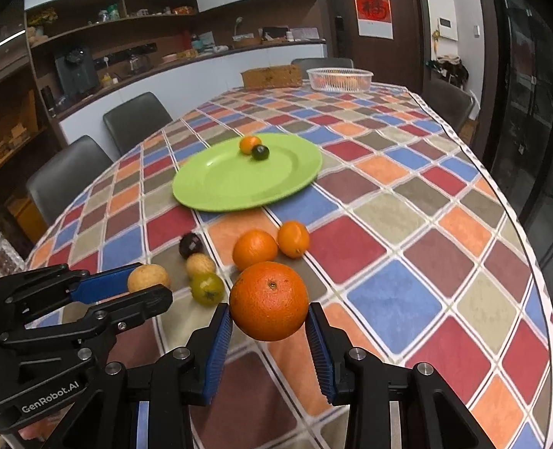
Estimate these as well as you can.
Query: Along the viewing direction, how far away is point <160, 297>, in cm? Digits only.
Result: 12.1
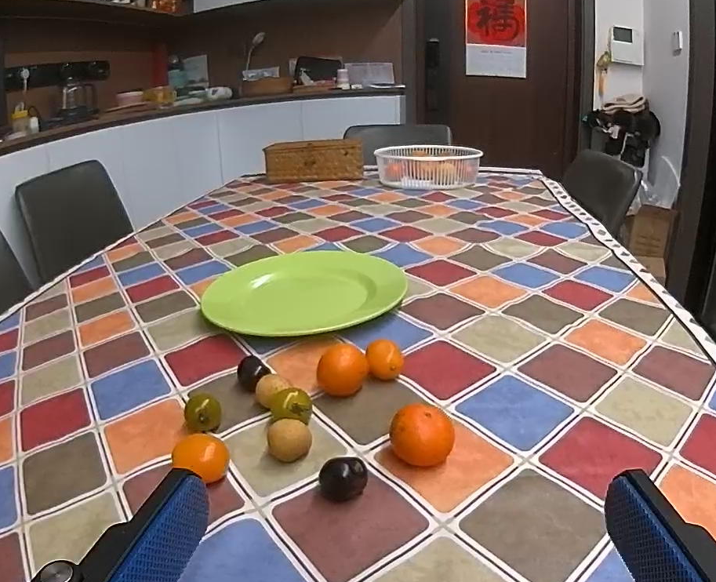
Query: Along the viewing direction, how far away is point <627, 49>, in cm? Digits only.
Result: 198.6
